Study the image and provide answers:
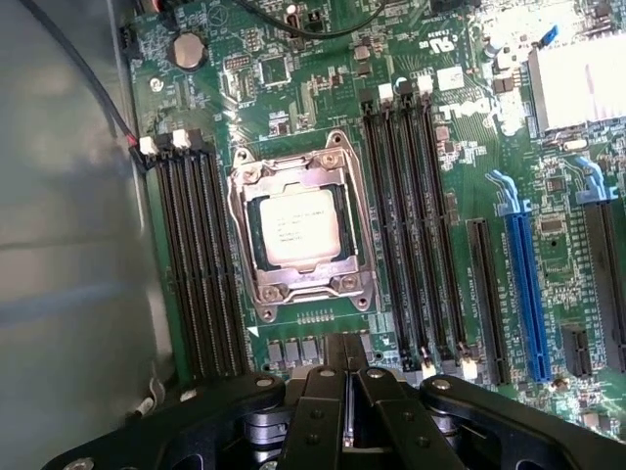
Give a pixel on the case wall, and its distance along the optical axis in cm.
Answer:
(67,225), 17.3 cm

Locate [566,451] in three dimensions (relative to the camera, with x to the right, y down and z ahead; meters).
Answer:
(0.049, 0.041, 0.073)

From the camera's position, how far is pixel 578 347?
7.76 inches

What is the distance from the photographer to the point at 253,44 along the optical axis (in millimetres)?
224

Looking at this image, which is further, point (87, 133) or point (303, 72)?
point (303, 72)

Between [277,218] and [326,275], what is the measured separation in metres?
0.042

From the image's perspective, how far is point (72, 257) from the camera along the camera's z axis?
0.568 ft

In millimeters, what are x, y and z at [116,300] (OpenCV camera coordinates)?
(-102, 32, 200)

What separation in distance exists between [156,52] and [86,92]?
0.184ft

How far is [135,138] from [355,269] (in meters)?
0.148

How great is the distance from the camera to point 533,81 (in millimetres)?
201

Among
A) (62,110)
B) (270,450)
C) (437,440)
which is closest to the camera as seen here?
(437,440)

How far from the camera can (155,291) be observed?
0.233 m

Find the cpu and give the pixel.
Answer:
[298, 227]

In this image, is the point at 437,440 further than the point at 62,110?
No

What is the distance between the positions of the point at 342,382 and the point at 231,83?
0.619 ft

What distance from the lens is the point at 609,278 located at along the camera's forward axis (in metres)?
0.194

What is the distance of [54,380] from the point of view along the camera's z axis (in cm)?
15.6

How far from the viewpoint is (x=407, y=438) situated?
7.5 centimetres
